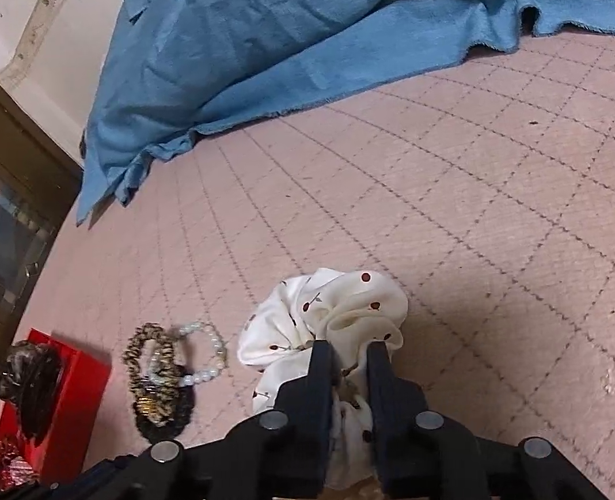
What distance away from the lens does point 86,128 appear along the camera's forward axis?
60.5cm

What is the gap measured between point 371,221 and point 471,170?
62 mm

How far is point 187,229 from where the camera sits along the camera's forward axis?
1.020 feet

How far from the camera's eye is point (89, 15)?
2.184 ft

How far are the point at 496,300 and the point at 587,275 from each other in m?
0.041

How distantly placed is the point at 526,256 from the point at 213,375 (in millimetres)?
173

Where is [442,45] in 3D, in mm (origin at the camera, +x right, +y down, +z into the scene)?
(114, -182, 258)

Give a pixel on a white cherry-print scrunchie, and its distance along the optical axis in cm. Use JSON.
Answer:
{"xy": [333, 315], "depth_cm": 12.6}

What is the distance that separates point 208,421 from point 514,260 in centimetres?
17.4

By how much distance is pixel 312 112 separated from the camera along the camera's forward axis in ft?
1.033

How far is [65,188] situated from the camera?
106.2 cm

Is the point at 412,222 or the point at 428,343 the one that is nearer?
the point at 428,343

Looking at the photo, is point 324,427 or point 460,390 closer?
point 324,427

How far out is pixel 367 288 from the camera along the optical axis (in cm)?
13.1

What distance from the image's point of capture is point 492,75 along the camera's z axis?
0.208 metres

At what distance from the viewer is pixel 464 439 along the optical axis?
65 mm

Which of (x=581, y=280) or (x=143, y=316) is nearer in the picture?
(x=581, y=280)

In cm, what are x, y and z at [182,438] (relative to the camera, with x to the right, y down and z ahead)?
(-7.6, 10.8, 17.7)
